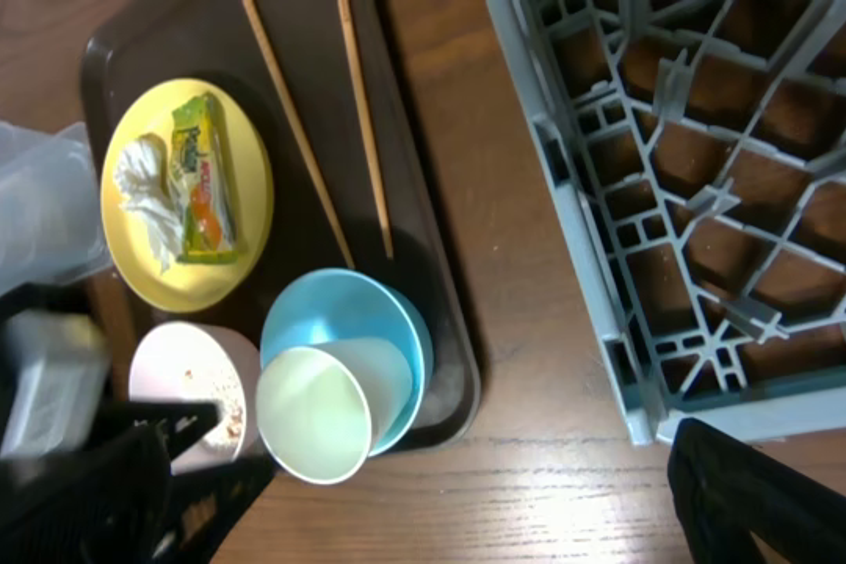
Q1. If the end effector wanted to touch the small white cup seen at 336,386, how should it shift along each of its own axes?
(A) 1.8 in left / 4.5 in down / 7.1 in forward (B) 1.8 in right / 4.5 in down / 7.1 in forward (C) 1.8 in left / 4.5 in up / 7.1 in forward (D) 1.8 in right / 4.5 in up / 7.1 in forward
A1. (A)

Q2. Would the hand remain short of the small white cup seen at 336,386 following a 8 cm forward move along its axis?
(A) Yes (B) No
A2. (A)

